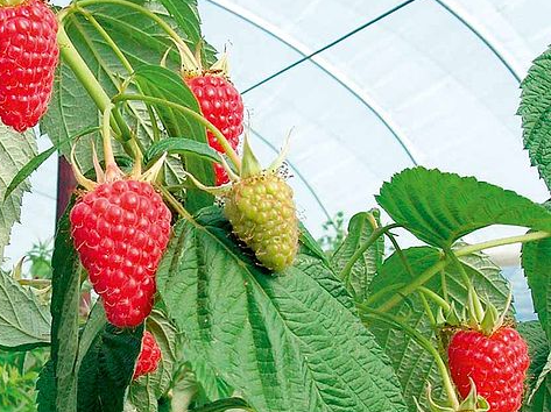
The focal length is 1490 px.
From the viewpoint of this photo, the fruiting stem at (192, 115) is 34cm away.
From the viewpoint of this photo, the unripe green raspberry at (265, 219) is 31cm away.
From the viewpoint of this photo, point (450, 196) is 38cm away.
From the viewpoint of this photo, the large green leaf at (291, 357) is 32cm away.
